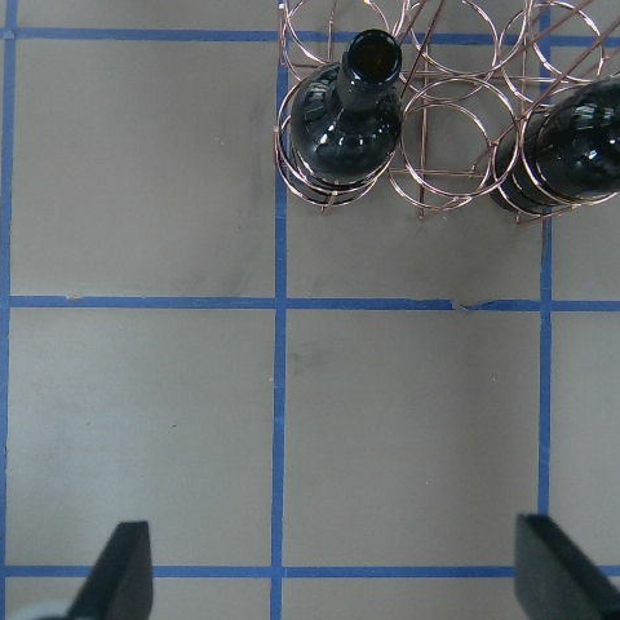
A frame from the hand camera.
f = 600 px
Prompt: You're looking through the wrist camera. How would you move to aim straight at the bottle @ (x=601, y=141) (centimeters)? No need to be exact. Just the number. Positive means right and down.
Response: [18, -14]

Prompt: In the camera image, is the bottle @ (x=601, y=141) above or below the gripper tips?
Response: above

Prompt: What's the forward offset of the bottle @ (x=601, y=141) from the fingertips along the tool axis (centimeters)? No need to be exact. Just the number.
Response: 21

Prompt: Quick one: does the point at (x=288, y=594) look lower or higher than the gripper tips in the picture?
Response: lower

